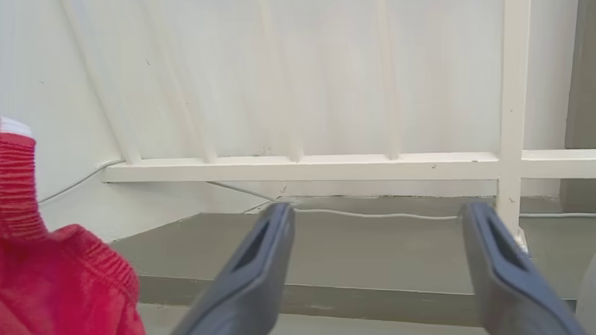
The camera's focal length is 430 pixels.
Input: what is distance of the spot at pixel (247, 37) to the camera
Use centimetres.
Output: 103.7 cm.
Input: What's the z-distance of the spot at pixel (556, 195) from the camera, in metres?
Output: 0.898 m.
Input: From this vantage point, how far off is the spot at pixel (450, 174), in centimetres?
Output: 72.3 cm.
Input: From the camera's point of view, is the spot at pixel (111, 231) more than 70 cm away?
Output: Yep.
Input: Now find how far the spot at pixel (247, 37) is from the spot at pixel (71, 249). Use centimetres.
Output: 87.3 cm.
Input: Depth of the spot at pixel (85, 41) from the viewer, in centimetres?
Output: 90.3 cm.
